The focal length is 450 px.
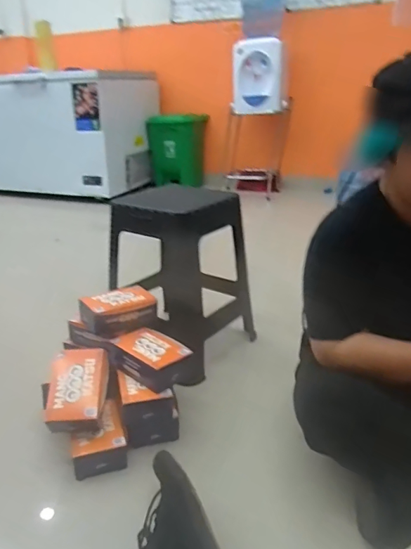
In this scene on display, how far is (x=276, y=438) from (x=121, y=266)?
64.7 centimetres

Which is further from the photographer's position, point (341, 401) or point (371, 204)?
point (341, 401)

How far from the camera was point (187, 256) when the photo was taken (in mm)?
1481

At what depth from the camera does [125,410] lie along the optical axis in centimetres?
94.7

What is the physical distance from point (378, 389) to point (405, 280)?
10.00 inches

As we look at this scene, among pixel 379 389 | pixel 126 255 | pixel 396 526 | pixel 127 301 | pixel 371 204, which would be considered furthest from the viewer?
pixel 126 255

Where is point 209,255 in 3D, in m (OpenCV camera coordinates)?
(0.008, -0.051, 1.216)

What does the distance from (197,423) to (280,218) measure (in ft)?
6.30

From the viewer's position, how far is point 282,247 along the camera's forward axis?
2.44 meters

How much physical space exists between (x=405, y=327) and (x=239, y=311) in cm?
56.5

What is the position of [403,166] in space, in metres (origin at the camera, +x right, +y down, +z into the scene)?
(0.327, -0.177, 0.761)

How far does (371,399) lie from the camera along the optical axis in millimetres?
989

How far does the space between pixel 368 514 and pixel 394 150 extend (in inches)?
25.24

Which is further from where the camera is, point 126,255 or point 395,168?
point 126,255

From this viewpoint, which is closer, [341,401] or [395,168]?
[395,168]

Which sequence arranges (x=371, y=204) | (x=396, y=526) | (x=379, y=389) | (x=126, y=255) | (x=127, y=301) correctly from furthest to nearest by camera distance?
1. (x=126, y=255)
2. (x=127, y=301)
3. (x=379, y=389)
4. (x=371, y=204)
5. (x=396, y=526)

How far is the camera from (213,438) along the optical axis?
1081 millimetres

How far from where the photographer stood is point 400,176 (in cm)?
77.0

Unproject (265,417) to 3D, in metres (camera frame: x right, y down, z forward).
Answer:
(0.160, 0.382, 1.192)

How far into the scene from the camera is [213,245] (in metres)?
1.23

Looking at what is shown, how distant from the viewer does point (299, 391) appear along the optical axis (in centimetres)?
102.7

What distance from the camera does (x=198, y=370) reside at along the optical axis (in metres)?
1.24

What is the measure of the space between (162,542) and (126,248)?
0.81m
